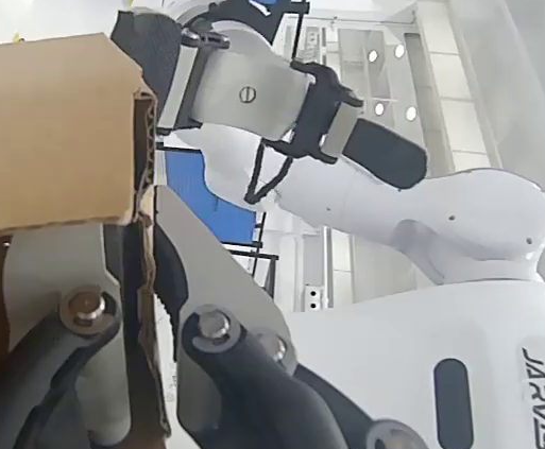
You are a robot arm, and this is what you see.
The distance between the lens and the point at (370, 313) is 0.495m.
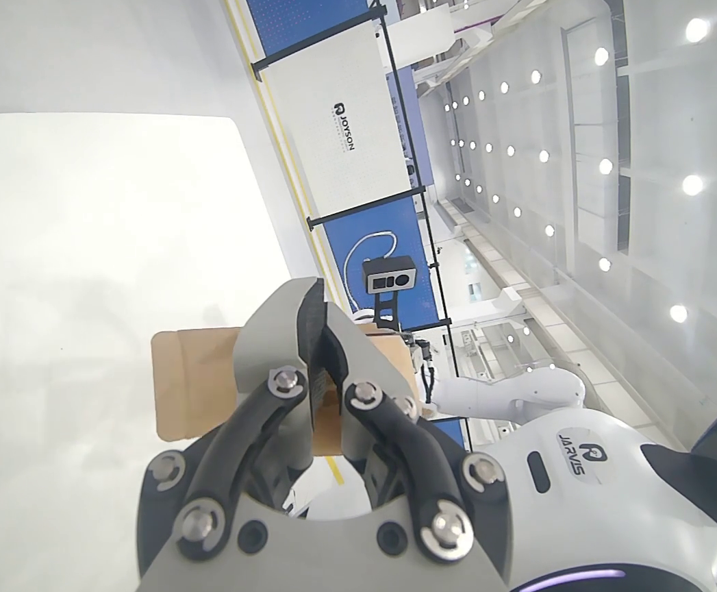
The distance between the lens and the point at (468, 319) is 6.775m.
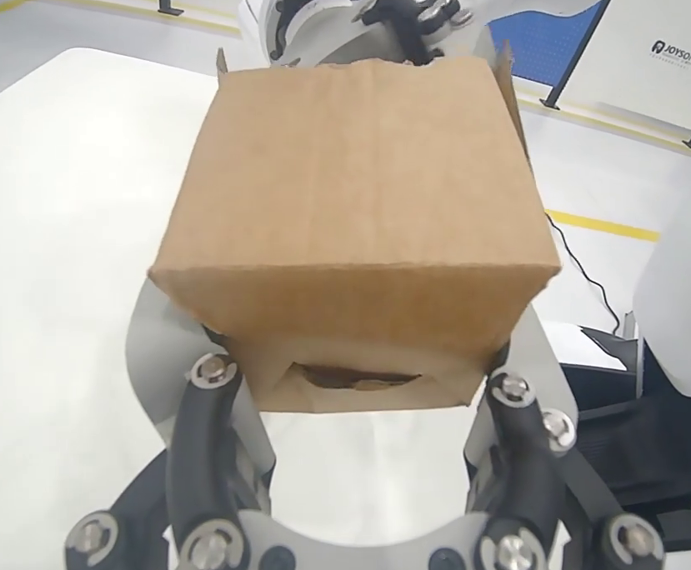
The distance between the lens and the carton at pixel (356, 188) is 0.085m.
